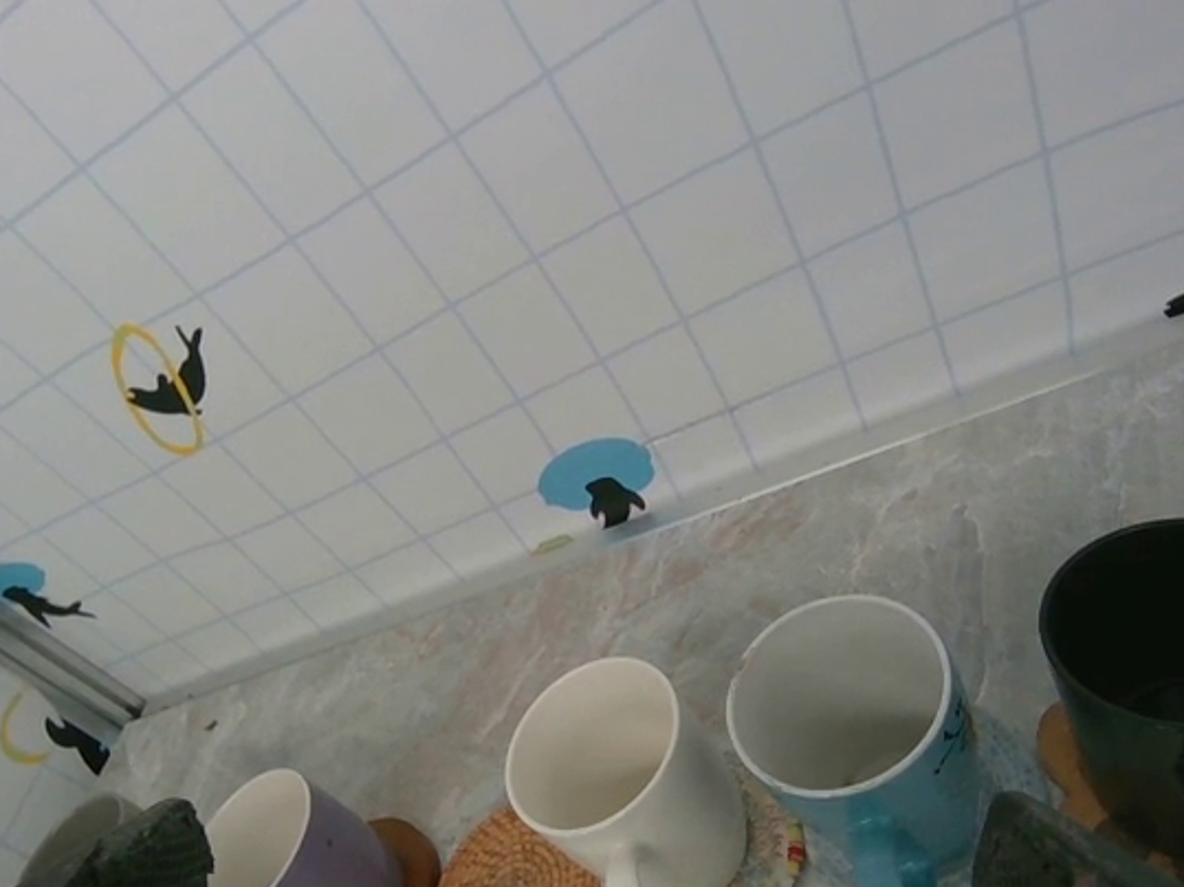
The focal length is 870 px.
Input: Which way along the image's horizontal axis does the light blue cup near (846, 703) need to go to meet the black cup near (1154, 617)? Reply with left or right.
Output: right
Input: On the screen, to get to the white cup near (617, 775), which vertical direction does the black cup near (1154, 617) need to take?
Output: down
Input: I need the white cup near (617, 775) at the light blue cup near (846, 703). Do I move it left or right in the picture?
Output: right
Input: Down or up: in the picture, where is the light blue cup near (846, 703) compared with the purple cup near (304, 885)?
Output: up
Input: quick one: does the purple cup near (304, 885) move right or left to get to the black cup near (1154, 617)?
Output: right
